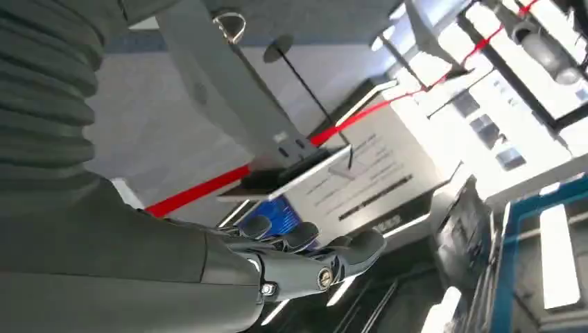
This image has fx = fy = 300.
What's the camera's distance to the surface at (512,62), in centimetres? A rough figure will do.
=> 486
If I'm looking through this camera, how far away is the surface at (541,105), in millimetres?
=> 4776
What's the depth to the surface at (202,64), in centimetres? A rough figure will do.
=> 116
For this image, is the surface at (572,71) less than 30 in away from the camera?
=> no
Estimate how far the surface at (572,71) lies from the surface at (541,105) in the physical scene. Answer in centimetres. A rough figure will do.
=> 446
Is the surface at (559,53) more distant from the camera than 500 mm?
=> yes
